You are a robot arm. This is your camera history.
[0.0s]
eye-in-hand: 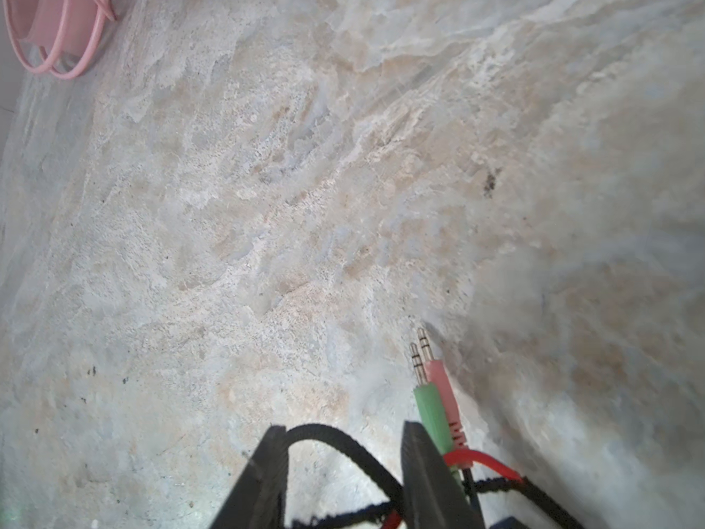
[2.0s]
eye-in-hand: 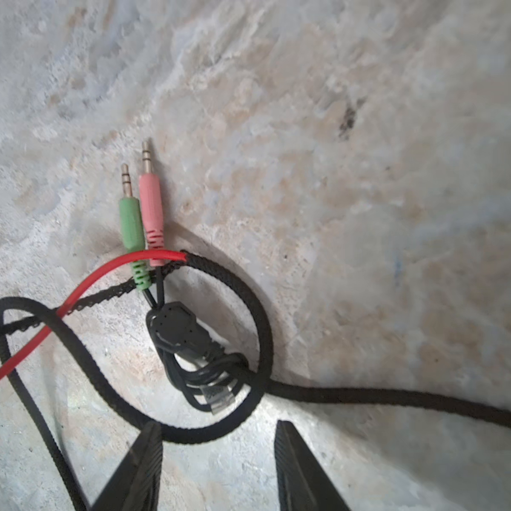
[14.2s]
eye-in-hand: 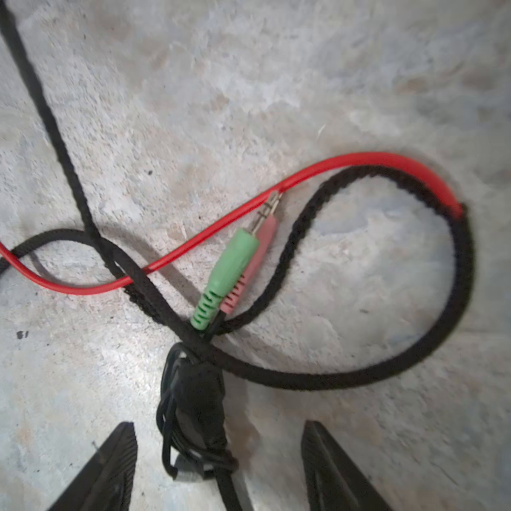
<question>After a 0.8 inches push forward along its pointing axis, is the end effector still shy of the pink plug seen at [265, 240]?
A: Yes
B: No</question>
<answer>A: Yes</answer>
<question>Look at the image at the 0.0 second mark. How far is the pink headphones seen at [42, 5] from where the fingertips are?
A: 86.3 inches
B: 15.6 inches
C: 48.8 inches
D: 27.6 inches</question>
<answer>B: 15.6 inches</answer>
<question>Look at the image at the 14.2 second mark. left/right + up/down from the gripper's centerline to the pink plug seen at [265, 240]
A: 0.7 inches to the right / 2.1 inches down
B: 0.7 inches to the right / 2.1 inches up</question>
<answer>B: 0.7 inches to the right / 2.1 inches up</answer>
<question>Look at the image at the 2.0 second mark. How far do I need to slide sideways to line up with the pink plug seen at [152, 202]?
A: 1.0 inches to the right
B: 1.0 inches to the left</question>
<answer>B: 1.0 inches to the left</answer>
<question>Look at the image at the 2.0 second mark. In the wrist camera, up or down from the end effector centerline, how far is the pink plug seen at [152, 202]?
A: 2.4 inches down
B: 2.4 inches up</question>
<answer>B: 2.4 inches up</answer>
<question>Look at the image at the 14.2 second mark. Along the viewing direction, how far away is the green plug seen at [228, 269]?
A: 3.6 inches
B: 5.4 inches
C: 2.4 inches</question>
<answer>A: 3.6 inches</answer>
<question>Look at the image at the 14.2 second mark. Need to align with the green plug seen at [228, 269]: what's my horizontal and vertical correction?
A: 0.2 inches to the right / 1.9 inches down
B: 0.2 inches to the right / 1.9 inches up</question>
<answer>B: 0.2 inches to the right / 1.9 inches up</answer>
